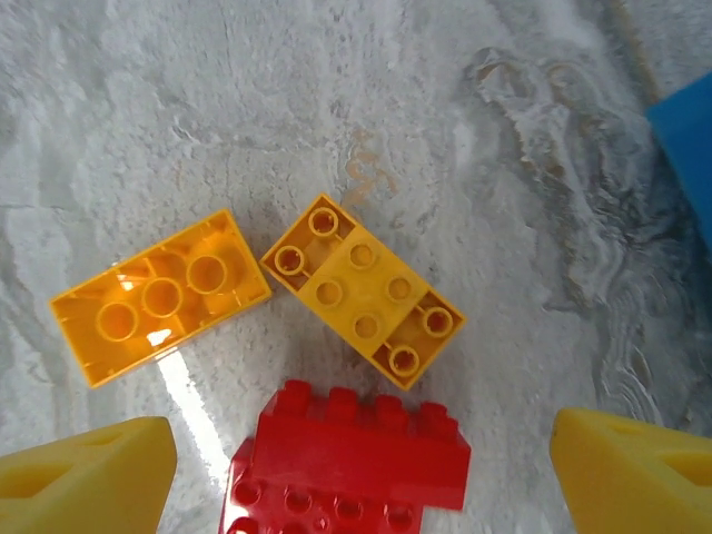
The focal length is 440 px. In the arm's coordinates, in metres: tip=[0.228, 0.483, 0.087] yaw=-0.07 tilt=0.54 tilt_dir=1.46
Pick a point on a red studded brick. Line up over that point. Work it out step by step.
Red studded brick: pixel (349, 456)
Where the gripper would land: (358, 387)
Offset right in the image ≈ -0.003 m
Offset up in the image ≈ -0.016 m
Image right, in the arm's axes = (cos(yaw), sin(yaw)) = (cos(-0.07), sin(-0.07)) = (0.998, -0.070)
Image up, in the arm's axes = (-sin(yaw), cos(yaw)) = (0.070, 0.998)
Move = offset right × image right + offset up × image up = -0.003 × (0.998, -0.070) + (-0.016) × (0.070, 0.998) = (-0.004, -0.016) m
Goal = tip + move = (0.228, 0.483) + (-0.004, -0.016) = (0.224, 0.467) m
Distance to move = √((-0.004)² + (-0.016)²) = 0.016 m
Already lined up (within 0.02 m)? 0.016 < 0.02, so yes
